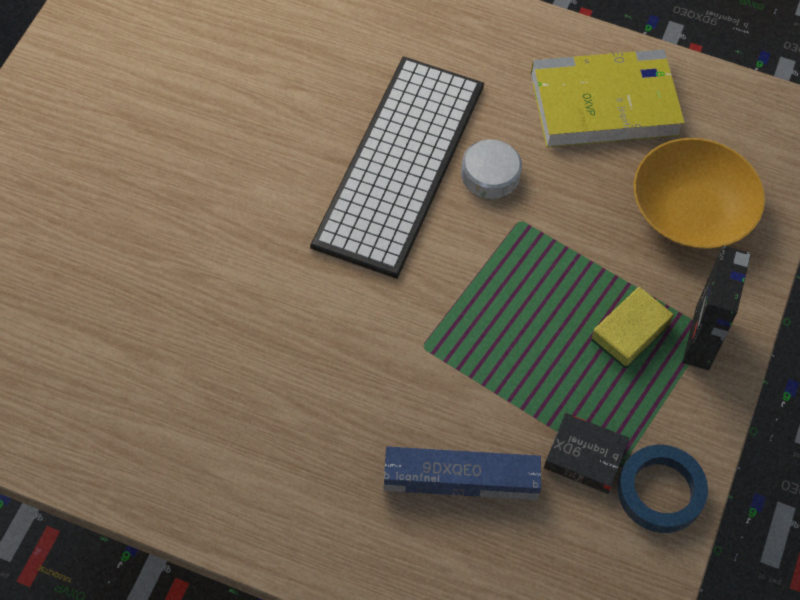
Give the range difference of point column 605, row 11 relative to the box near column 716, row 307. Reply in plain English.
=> The distance from the camera to point column 605, row 11 minus the distance to the box near column 716, row 307 comes out to 1.47 m.
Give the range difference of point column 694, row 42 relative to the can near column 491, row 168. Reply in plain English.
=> The distance from the camera to point column 694, row 42 minus the distance to the can near column 491, row 168 comes out to 1.19 m.
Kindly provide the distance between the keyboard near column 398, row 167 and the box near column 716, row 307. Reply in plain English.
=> The distance of the keyboard near column 398, row 167 from the box near column 716, row 307 is about 0.51 m.
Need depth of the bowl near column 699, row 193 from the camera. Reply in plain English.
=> From the viewpoint of this photo, the bowl near column 699, row 193 is 2.10 m away.
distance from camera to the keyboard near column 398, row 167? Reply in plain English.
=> The keyboard near column 398, row 167 lies at roughly 2.09 m from the camera.
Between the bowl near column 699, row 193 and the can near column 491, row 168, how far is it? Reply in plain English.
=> The actual distance between the can near column 491, row 168 and the bowl near column 699, row 193 is close to 0.30 m.
